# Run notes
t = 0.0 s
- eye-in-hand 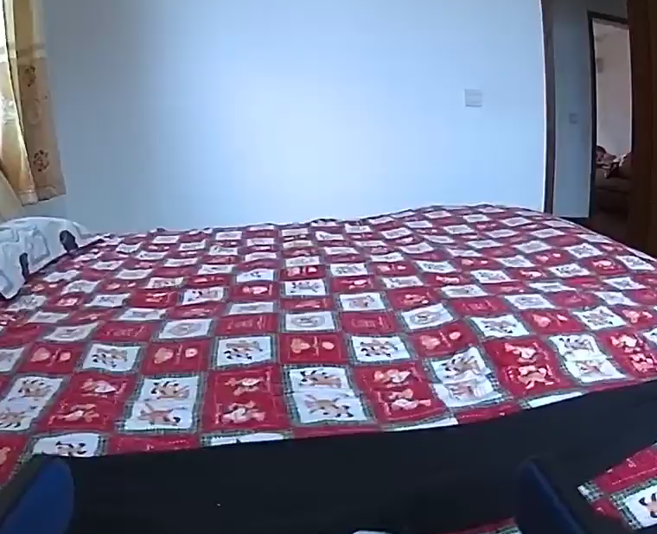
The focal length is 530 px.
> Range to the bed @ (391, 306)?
~0.92 m
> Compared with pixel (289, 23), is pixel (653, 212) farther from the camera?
yes
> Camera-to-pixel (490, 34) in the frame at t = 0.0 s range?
~2.47 m
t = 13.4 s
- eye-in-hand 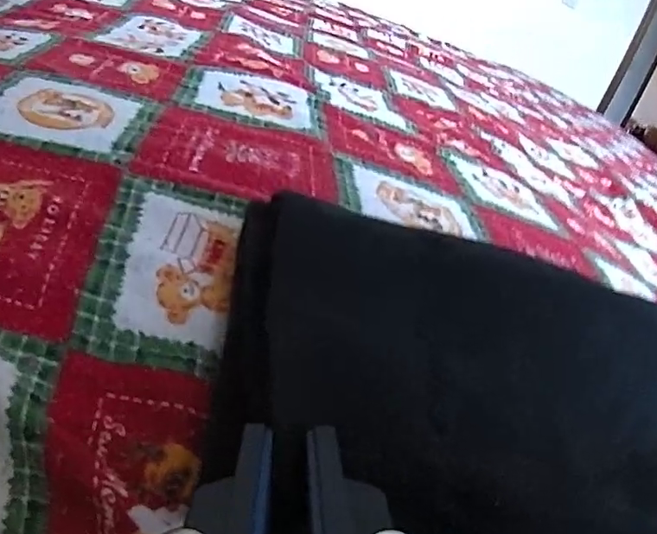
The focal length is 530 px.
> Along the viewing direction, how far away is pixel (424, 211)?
~0.29 m
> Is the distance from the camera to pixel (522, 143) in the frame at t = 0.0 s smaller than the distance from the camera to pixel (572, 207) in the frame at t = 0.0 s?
yes
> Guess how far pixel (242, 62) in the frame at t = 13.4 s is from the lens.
~0.39 m
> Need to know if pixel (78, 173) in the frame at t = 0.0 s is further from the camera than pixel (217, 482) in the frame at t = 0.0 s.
yes
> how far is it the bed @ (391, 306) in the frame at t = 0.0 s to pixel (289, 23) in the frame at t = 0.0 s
~1.90 m
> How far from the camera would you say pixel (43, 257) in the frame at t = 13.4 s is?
~0.16 m
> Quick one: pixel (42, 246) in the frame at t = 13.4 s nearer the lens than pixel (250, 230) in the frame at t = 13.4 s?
yes
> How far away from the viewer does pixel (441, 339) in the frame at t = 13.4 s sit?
~0.17 m
